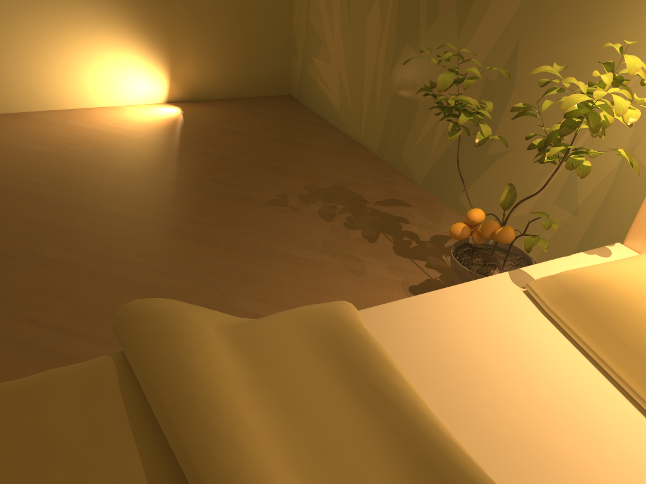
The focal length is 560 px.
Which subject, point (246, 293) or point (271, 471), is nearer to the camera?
point (271, 471)

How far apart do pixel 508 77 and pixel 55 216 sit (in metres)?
1.81

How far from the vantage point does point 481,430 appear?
1000 millimetres

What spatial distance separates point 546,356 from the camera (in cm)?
119

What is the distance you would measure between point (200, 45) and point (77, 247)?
197 cm

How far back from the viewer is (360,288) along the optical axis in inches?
79.5

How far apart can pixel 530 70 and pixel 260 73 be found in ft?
7.24

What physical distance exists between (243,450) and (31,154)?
8.25 feet

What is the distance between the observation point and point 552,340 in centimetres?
123

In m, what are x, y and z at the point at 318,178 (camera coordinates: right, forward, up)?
(-0.02, 2.83, 0.32)

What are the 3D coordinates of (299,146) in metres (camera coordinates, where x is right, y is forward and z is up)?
(-0.13, 3.18, 0.54)

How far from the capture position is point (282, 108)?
12.3ft

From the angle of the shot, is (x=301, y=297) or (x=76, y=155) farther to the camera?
(x=76, y=155)

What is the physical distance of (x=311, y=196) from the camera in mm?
2634

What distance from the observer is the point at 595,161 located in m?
1.92

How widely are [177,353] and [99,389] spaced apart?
147 mm

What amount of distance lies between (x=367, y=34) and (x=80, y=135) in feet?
5.45

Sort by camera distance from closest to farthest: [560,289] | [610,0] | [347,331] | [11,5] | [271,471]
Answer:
1. [271,471]
2. [347,331]
3. [560,289]
4. [610,0]
5. [11,5]

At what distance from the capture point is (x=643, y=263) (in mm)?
1272

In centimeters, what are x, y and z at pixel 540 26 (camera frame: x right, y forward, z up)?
(79, 203, 78)

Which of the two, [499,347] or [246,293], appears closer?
[499,347]

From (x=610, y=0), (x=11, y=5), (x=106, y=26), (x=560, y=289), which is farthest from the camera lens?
(x=106, y=26)

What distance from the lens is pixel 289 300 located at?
1925mm
